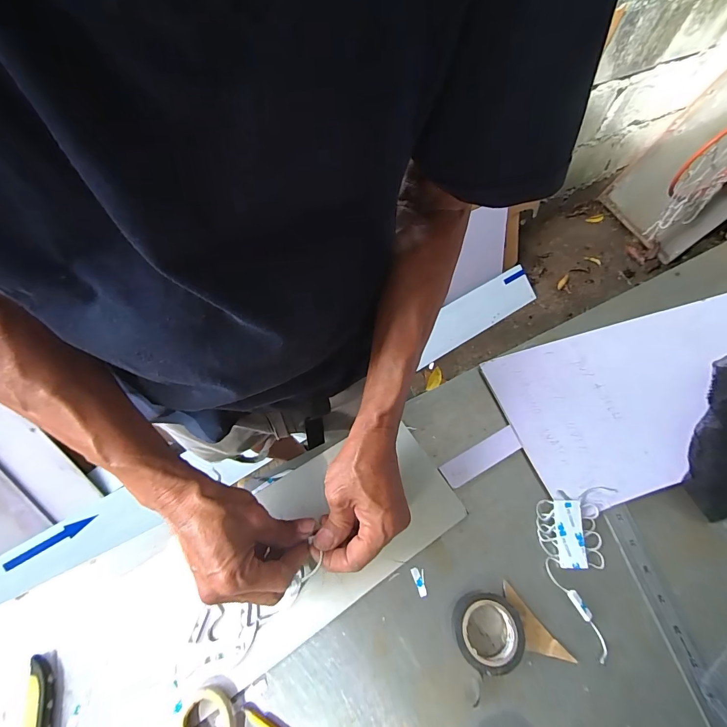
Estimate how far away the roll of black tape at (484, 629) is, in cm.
34.1
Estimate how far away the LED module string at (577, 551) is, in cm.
37.6
